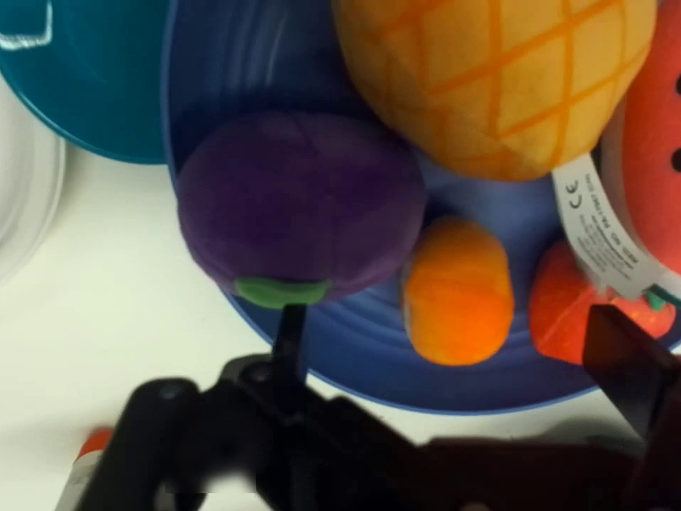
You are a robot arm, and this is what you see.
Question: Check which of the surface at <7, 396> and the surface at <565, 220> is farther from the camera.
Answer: The surface at <7, 396>.

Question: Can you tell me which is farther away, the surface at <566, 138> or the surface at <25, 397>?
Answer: The surface at <25, 397>.

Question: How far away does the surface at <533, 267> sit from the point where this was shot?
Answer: Approximately 24.5 cm.

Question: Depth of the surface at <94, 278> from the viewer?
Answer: Approximately 23.4 cm.

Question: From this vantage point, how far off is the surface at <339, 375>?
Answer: Approximately 23.2 cm.

